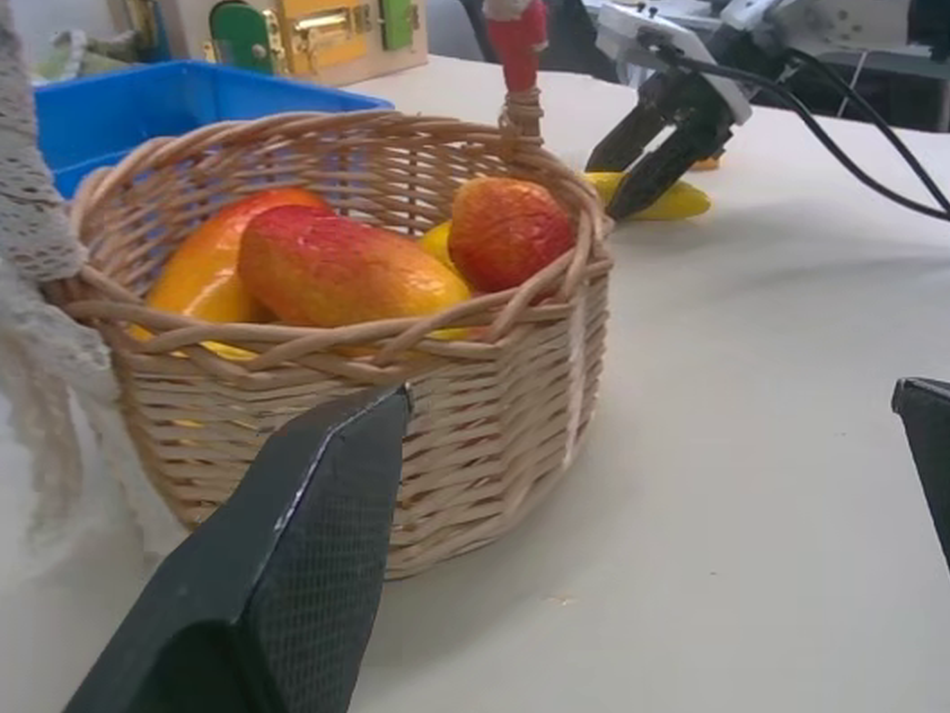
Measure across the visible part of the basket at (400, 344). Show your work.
Physical size ≈ 16.6 cm
Edge pixels: (50, 293), (599, 374)
Apparent size = √((599 - 50)² + (374 - 293)²) = 555 px
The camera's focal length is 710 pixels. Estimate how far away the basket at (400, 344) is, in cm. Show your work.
Distance = focal length × physical size / apparent size = 710 × 16.6 / 555 = 21.2 cm
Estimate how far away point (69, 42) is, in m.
0.628
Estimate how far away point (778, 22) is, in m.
0.418
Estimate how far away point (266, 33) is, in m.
0.653
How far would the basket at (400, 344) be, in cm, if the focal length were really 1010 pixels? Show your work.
Distance = focal length × physical size / apparent size = 1010 × 16.6 / 555 = 30.2 cm
